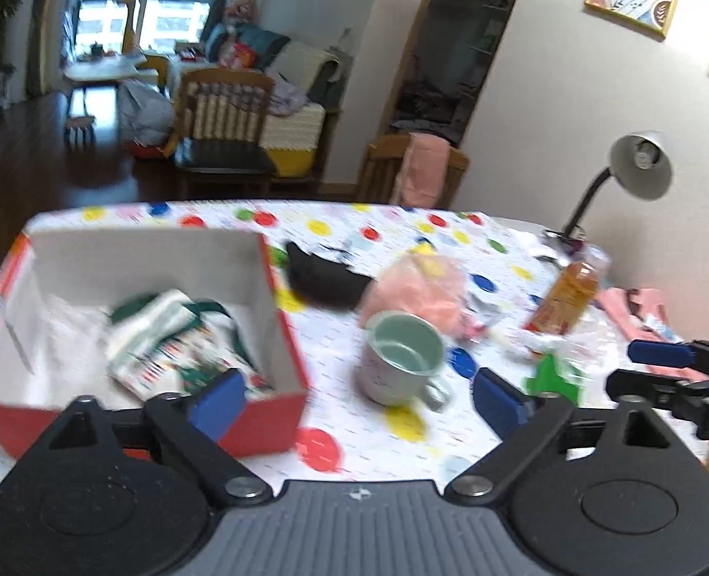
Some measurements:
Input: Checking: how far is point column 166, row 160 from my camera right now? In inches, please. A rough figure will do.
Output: Point column 166, row 160 sits about 86 in away.
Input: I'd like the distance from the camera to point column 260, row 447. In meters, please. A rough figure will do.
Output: Roughly 0.31 m.
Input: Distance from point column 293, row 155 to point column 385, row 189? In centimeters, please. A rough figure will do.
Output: Best guess: 89 cm.
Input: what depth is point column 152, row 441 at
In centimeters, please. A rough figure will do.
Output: About 8 cm.
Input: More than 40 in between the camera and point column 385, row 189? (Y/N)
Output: Y
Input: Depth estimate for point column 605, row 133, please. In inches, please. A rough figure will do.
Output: 33 in.
